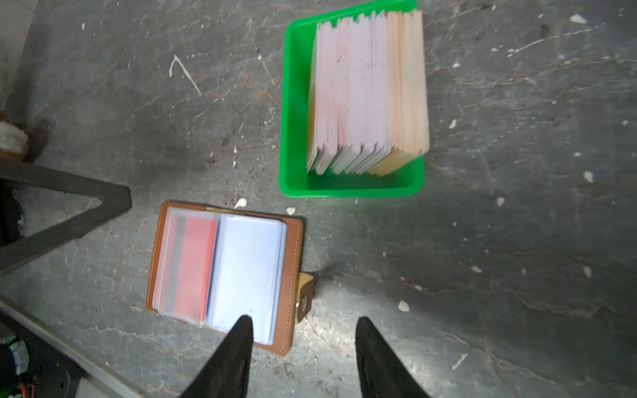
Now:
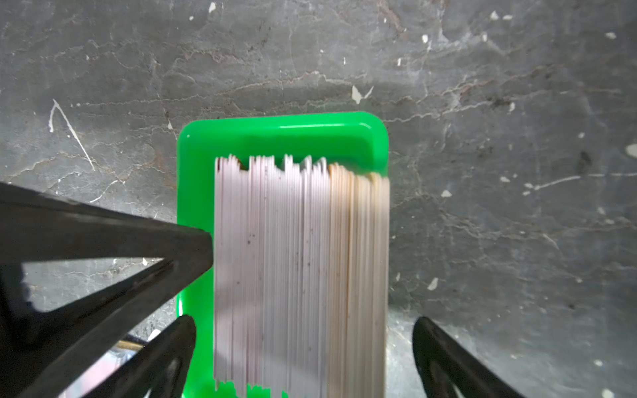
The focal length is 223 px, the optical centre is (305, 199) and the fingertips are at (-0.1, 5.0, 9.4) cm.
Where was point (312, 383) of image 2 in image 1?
[380, 130]
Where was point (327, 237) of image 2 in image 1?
[386, 47]
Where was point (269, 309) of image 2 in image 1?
[352, 94]
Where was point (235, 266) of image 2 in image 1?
[329, 76]
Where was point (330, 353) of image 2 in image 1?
[391, 109]
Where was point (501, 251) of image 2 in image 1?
[498, 94]
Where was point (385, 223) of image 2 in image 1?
[419, 34]
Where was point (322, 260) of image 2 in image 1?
[384, 59]
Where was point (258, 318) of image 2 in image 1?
[345, 101]
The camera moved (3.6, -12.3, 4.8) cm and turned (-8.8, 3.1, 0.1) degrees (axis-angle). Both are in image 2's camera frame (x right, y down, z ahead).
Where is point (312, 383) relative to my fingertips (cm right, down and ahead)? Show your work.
Same point in image 1: (380, 130)
Lens distortion: small
Without the rotation = (380, 130) rotated by (8.8, -3.1, -0.1) degrees = (371, 92)
Disparity in y = 92 - 383 = -291 px
Pixels from centre = 92 - 199 = -107 px
Depth = (focal length · move down - pixels from centre · move ahead) / disparity = (223 · (-12.3) - (-107) · 4.8) / (-291) = (-2742.9 - (-513.6)) / (-291) = -2229.3 / (-291) = 7.7 cm
Right of the camera ≈ 0.3 cm
Down from the camera ≈ 5.9 cm
From the fingertips = (right, down, depth) - fingertips = (0.3, 5.9, 7.7) - (-0.1, 5.0, 9.4) = (0.4, 0.9, -1.7) cm
Would the fingertips close on that exact spot? yes
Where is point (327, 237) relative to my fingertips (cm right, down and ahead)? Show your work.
Same point in image 1: (386, 47)
Lens distortion: small, but non-square pixels can throw off triangulation
Depth ≈ 8.0 cm
Right of the camera = (x - centre x) · depth / focal length = (327 - 305) · 8.0 / 223 = 0.8 cm
Down from the camera = (y - centre y) · depth / focal length = (237 - 199) · 8.0 / 223 = 1.4 cm
From the fingertips = (right, down, depth) - fingertips = (0.8, 1.4, 8.0) - (-0.1, 5.0, 9.4) = (0.9, -3.6, -1.4) cm
Would the fingertips close on that exact spot? no
